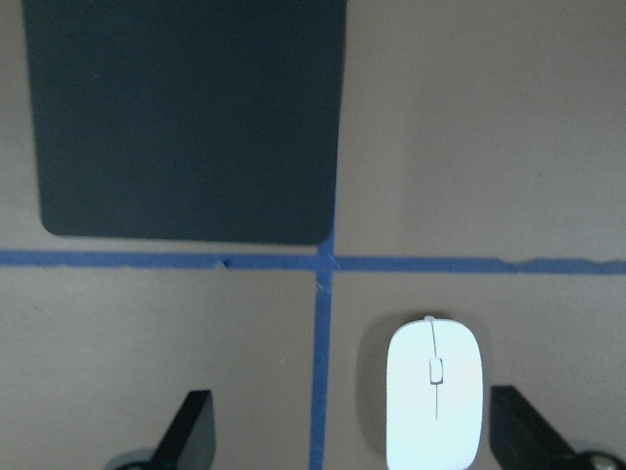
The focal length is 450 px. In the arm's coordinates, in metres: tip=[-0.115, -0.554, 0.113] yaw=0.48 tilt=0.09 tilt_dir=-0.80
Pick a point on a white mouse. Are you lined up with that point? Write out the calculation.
White mouse: at (433, 357)
Where the gripper would land: (329, 292)
Error right in the picture ≈ 0.060 m
Error up in the picture ≈ -0.037 m
Picture right, in the arm's axes = (cos(yaw), sin(yaw)) = (cos(0.48), sin(0.48)) = (0.887, 0.462)
Picture up, in the arm's axes = (-sin(yaw), cos(yaw)) = (-0.462, 0.887)
Move = error right × picture right + error up × picture up = 0.060 × (0.887, 0.462) + (-0.037) × (-0.462, 0.887) = (0.070, -0.005) m
Target = tip + move = (-0.115, -0.554) + (0.070, -0.005) = (-0.045, -0.559) m
Length of the move = √(0.070² + (-0.005)²) = 0.070 m
Lined up (within 0.02 m)? 0.070 ≥ 0.02, so no
